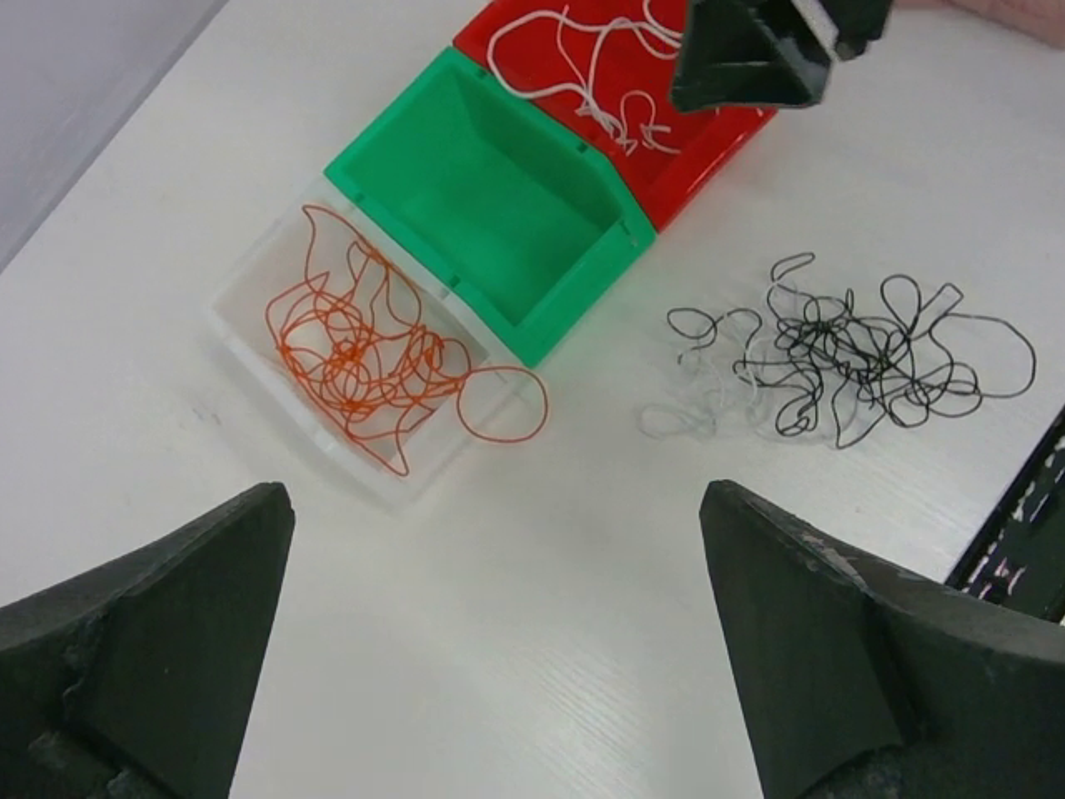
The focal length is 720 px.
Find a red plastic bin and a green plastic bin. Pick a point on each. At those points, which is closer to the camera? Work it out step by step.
Red plastic bin: at (666, 175), depth ≈ 45.0 cm
Green plastic bin: at (495, 195), depth ≈ 52.1 cm
Compare the depths: 45.0 < 52.1
Answer: red plastic bin
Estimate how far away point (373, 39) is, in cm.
58.0
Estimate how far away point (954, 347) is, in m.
0.44
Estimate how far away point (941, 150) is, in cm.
46.6
